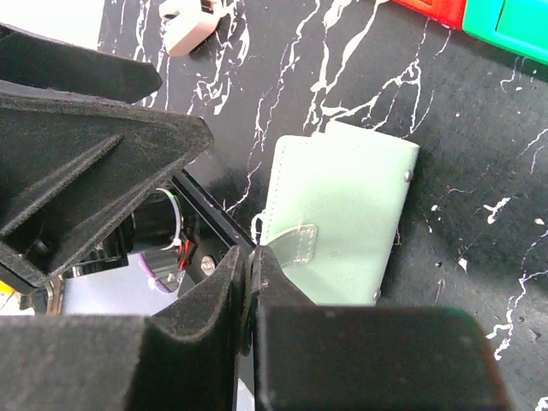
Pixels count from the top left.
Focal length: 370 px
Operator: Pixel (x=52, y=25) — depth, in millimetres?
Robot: About 479 mm.
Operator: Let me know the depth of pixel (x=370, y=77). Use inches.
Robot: About 9.3 in.
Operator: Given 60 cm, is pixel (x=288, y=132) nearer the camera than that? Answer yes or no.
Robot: Yes.
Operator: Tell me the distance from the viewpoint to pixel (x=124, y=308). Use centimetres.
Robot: About 51.0 cm.
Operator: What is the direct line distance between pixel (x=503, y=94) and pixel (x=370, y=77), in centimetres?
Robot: About 7.7 cm.
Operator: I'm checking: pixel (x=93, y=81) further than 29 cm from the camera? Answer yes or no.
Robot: No.
